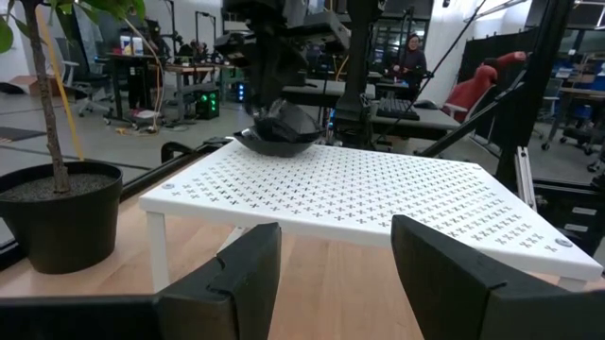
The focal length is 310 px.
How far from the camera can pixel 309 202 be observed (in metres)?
0.25

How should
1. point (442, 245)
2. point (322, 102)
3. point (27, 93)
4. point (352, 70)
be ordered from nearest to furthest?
point (442, 245) < point (352, 70) < point (322, 102) < point (27, 93)

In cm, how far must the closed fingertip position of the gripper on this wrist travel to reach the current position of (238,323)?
5.4

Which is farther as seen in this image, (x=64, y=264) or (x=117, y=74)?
(x=117, y=74)

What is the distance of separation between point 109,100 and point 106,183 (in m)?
4.17

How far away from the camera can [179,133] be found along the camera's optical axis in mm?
3290

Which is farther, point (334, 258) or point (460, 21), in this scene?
point (460, 21)

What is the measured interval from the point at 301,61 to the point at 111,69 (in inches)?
146.72

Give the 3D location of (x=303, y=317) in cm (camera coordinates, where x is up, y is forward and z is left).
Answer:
(-14.8, 31.2, 0.1)

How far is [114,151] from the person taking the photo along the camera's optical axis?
8.543ft

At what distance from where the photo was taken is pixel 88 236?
340 mm

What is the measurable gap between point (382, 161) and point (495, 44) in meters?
3.77

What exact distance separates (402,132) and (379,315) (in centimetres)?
88.1

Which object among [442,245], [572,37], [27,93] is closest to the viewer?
[442,245]

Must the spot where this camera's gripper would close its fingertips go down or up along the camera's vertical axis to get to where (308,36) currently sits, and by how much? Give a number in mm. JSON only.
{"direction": "up", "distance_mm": 175}

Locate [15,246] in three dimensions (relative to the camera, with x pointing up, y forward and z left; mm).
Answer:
(-85, 351, 335)

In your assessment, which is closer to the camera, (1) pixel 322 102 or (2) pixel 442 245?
(2) pixel 442 245

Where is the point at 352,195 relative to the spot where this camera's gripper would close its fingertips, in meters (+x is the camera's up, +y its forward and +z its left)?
(0.000, 0.162, -0.031)

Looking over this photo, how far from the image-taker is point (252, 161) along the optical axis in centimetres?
34.0

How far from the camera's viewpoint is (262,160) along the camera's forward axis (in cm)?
34.2

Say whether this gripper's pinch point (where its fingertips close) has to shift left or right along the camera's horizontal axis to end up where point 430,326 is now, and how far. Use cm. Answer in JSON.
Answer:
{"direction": "right", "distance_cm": 2.3}

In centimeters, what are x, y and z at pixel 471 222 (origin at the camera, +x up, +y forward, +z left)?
(-3.8, 23.3, -12.7)

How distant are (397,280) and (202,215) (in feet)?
0.86

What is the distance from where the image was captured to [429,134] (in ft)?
3.57

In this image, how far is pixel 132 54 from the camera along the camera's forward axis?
3.17 m

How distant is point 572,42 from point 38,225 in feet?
17.25

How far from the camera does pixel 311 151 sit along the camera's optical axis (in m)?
0.39
